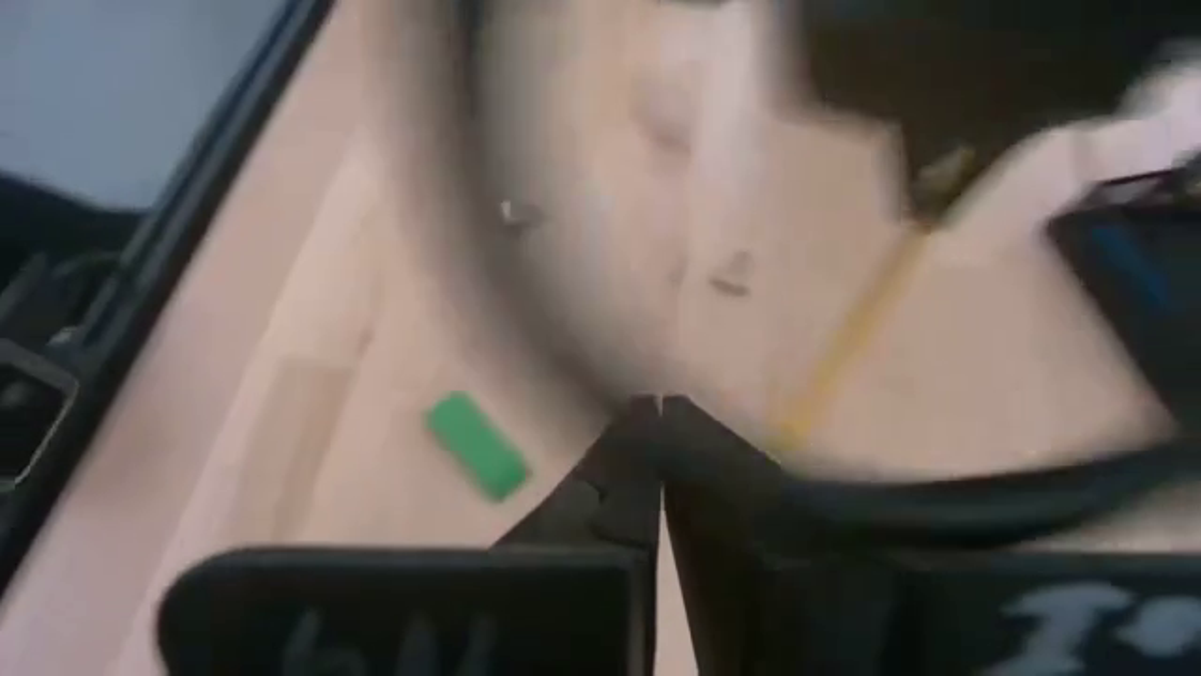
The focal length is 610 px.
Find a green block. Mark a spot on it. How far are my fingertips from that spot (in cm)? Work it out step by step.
Where the fingertips would meet: at (658, 436), depth ≈ 10.9 cm
Green block: at (464, 430), depth ≈ 26.0 cm
Ahead = object depth - fingertip depth = 26.0 - 10.9 = 15.1 cm
Right of the fingertips ≈ -6.8 cm
Down from the fingertips ≈ 2.3 cm
Straight-line distance = √(ahead² + right² + down²) = √(15.1² + (-6.8)² + 2.3²) = 16.7 cm
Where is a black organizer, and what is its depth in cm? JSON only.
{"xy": [94, 261], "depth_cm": 26.7}
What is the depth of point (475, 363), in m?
0.279
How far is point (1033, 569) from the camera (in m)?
0.035
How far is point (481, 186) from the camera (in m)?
0.324
